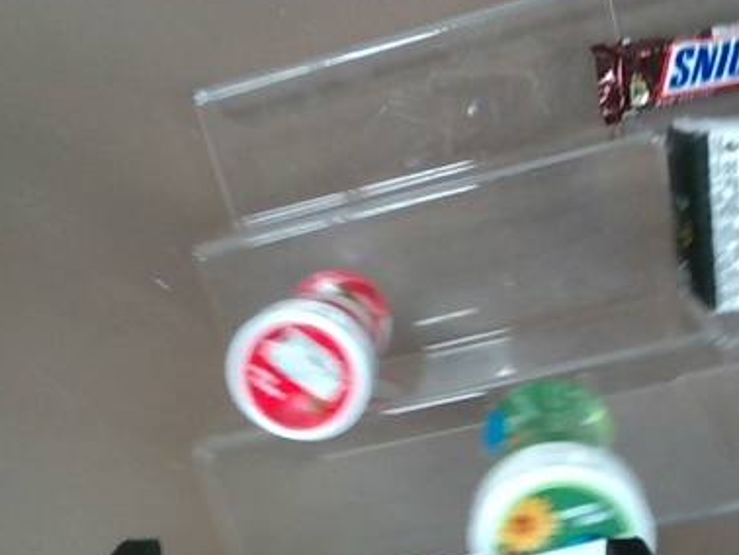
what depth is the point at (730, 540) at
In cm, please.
46.1

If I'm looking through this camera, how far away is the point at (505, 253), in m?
0.444

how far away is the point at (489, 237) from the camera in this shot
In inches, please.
17.5

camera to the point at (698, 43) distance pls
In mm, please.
361

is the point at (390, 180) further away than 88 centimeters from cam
No

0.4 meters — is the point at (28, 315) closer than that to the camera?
No

